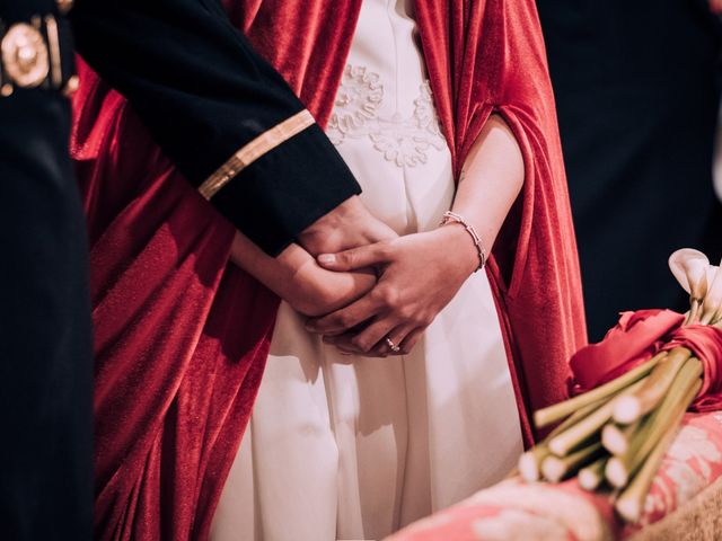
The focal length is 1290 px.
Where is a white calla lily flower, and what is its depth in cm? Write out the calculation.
Position in the image: (690, 271)
Edges: (680, 249), (702, 298)
Span in pixels = √((702 - 680)² + (298 - 249)²) = 54 px
Real span ≈ 5.6 cm
Depth = focal length × real span / span in pixels = 1290 × 5.6 / 54 = 133.8 cm
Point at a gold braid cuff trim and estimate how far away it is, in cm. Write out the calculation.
Position in the image: (255, 151)
Edges: (200, 192), (309, 113)
Span in pixels = √((309 - 200)² + (192 - 113)²) = 135 px
Real span ≈ 12.1 cm
Depth = focal length × real span / span in pixels = 1290 × 12.1 / 135 = 115.6 cm
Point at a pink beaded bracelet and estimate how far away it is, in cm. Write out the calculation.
Position in the image: (470, 231)
Edges: (448, 211), (485, 264)
Span in pixels = √((485 - 448)² + (264 - 211)²) = 65 px
Real span ≈ 6.3 cm
Depth = focal length × real span / span in pixels = 1290 × 6.3 / 65 = 125.0 cm
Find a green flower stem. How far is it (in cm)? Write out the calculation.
Position in the image: (652, 464)
Edges: (623, 517), (697, 381)
Span in pixels = √((697 - 623)² + (517 - 381)²) = 155 px
Real span ≈ 12.0 cm
Depth = focal length × real span / span in pixels = 1290 × 12.0 / 155 = 99.9 cm
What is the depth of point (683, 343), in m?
1.159
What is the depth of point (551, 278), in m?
1.344
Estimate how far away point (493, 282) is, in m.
1.364
